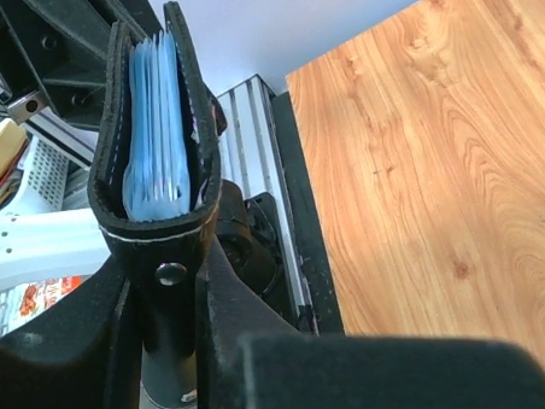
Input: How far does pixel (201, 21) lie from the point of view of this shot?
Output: The estimated depth of pixel (201, 21) from the camera is 65.9 cm.
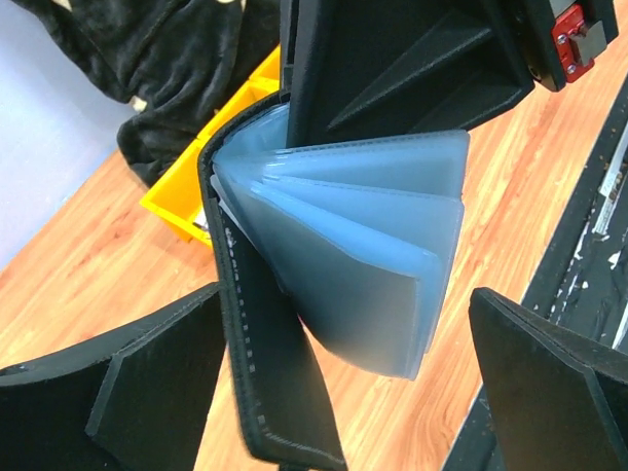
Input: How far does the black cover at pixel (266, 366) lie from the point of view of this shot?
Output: The estimated depth of the black cover at pixel (266, 366) from the camera is 10.0 cm.
